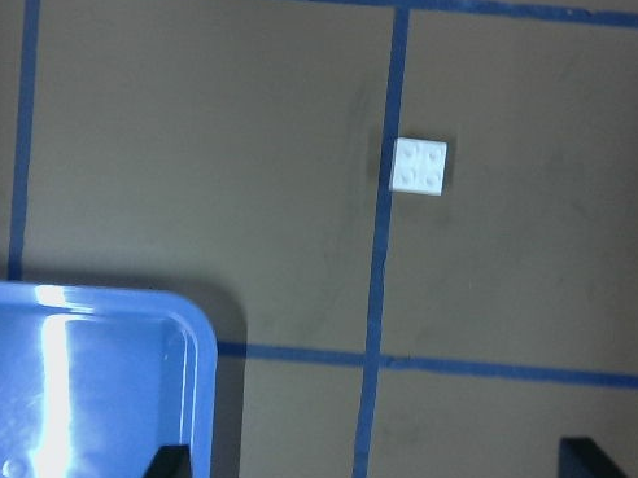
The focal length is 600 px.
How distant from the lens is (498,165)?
40.5 cm

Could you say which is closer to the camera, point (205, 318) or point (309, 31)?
point (205, 318)

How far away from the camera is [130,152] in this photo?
405 millimetres

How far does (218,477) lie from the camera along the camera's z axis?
41.7cm

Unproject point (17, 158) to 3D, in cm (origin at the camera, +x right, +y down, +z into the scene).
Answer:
(-20.2, -5.4, 40.6)

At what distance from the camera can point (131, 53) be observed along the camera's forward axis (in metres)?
0.401

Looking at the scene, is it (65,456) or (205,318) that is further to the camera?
(65,456)

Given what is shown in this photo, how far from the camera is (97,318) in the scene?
16.11 inches

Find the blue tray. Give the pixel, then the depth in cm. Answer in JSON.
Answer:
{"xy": [201, 354], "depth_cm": 37.7}

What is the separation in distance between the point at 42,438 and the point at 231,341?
0.479 feet

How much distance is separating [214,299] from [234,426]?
8.9cm

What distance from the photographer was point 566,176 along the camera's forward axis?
15.94 inches

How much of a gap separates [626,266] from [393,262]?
159mm

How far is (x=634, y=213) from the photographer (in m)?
0.406

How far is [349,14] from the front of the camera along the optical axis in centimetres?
39.9

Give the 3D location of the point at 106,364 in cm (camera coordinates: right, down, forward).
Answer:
(-14.4, 8.5, 41.2)

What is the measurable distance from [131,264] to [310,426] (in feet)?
0.540

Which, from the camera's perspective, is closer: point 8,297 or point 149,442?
point 8,297
